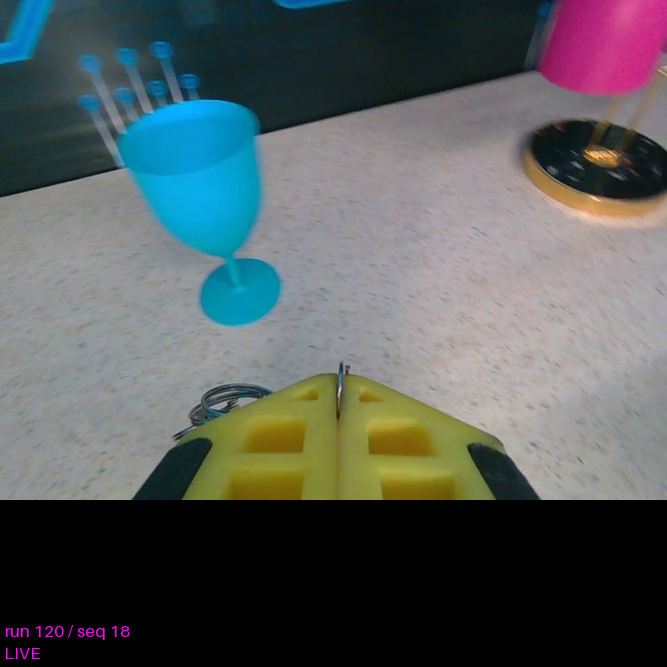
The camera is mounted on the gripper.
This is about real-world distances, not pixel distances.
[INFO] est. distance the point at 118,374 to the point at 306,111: 15.3in
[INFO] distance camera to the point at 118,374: 12.8in
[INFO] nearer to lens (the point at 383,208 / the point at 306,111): The point at 383,208
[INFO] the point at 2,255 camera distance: 16.4in
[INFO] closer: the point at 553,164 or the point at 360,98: The point at 553,164
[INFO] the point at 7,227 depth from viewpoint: 17.5in
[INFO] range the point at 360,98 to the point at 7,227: 17.9in
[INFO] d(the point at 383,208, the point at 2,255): 15.7in
